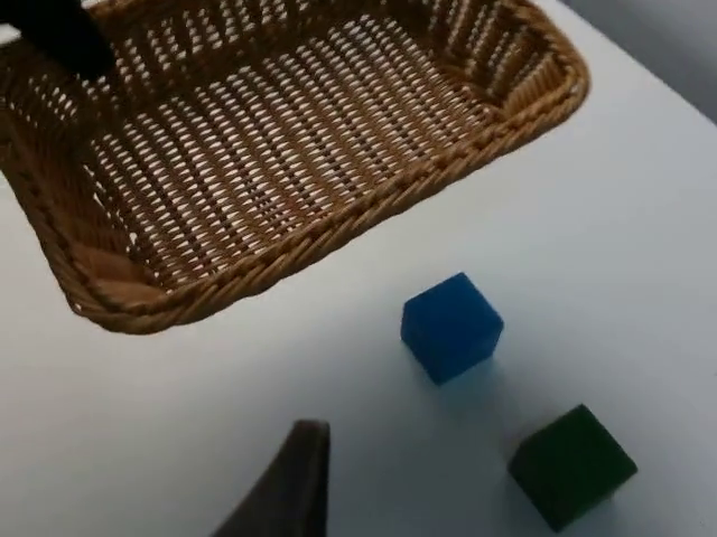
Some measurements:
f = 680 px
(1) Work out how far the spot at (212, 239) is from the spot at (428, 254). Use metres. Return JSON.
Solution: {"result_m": 0.236}
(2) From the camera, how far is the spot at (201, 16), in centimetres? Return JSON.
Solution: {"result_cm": 39.6}
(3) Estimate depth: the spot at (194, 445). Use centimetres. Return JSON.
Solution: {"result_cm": 46.3}
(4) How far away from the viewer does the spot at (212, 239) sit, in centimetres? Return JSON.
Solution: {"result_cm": 35.8}
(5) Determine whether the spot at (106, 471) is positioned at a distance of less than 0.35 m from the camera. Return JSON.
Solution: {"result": false}
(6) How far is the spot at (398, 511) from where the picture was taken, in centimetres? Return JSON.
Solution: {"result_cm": 43.9}
